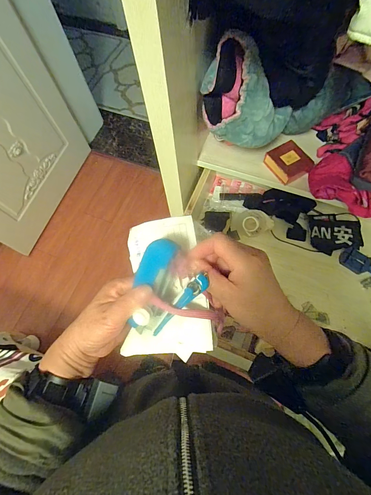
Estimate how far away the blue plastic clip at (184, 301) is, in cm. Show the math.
Endpoints: (153, 331), (208, 280)
Real span ≈ 7.7 cm
Apparent span = √((208 − 153)² + (331 − 280)²) = 75 px
Focal length ≈ 260 px
Depth = focal length × real span / apparent span = 260 × 7.7 / 75 = 26.7 cm
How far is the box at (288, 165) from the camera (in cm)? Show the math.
Endpoints: (274, 148), (301, 177)
Real span ≈ 8.6 cm
Apparent span = √((301 − 274)² + (177 − 148)²) = 40 px
Depth = focal length × real span / apparent span = 260 × 8.6 / 40 = 55.9 cm
